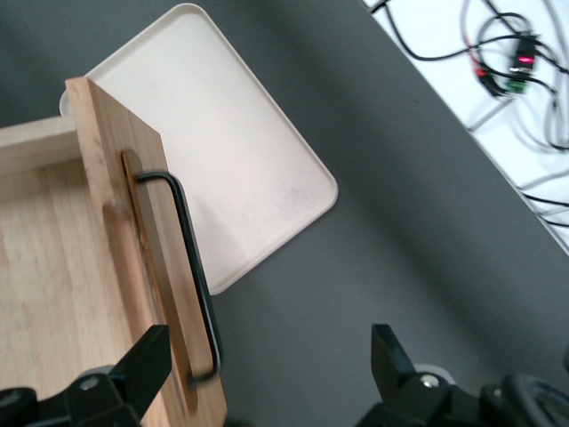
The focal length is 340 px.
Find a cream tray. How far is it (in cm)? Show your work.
Location: (222, 151)
Endpoints: (125, 43), (281, 246)
Apparent span = √((281 − 125)² + (246 − 43)²) = 256 px
True span ≈ 39.2 cm
Depth = focal length × true span ÷ apparent span = 340 × 39.2 ÷ 256 = 52.1 cm
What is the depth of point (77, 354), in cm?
29.4
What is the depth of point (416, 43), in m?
0.528
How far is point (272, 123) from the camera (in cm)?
52.7
